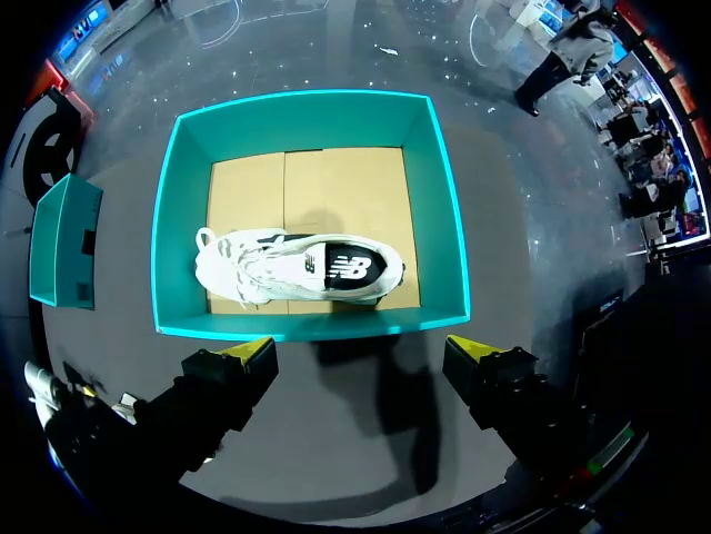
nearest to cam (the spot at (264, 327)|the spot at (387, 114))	spot at (264, 327)
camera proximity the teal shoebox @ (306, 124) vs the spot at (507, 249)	teal shoebox @ (306, 124)
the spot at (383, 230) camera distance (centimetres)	37.6
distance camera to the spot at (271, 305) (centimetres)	33.9
